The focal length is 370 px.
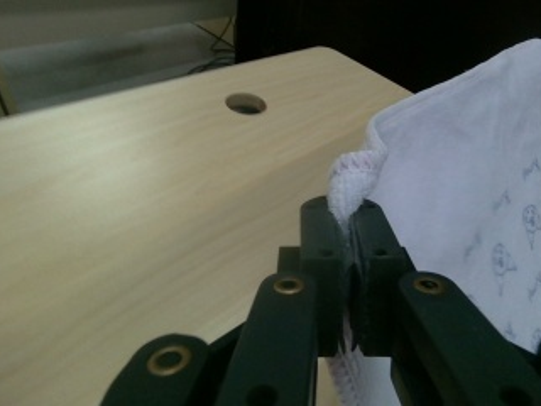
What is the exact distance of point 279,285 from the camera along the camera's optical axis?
0.239 ft

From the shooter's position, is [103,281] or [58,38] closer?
[103,281]

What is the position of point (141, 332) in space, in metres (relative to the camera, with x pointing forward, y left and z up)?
(0.236, 0.080, -0.081)

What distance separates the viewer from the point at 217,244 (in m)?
0.292

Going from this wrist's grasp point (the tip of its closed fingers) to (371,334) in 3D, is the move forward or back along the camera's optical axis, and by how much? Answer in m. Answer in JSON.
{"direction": "back", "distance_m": 0.034}

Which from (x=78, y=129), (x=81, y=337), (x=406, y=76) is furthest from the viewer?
(x=406, y=76)

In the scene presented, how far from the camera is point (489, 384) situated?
45mm

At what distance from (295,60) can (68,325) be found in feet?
1.503

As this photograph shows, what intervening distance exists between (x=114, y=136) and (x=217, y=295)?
0.659ft

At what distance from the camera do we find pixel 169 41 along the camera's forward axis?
1955mm

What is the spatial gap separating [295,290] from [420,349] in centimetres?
2.4

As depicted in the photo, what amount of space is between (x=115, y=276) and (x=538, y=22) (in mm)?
902

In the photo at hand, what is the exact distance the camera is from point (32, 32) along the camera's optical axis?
1.260 meters

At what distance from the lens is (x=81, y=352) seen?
22.4 cm

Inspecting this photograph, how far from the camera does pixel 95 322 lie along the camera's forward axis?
237 millimetres

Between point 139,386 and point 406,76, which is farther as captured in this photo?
point 406,76

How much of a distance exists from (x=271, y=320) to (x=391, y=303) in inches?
1.12

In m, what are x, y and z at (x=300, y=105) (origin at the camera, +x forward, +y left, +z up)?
(0.459, -0.038, 0.122)

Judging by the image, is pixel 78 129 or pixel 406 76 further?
pixel 406 76

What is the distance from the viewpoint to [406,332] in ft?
0.226

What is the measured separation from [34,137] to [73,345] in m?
0.211

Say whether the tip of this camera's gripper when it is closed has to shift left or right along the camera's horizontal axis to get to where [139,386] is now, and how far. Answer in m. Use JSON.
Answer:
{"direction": "left", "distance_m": 0.038}

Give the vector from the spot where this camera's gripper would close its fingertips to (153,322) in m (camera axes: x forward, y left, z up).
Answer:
(0.130, 0.094, -0.069)

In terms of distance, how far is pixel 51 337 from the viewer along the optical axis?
0.228 meters

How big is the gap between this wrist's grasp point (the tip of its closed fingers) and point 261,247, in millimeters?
187

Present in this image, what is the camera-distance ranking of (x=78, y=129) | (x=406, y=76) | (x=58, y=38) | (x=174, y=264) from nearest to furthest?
1. (x=174, y=264)
2. (x=78, y=129)
3. (x=406, y=76)
4. (x=58, y=38)

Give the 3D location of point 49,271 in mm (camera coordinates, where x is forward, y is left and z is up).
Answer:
(258, 147, -46)
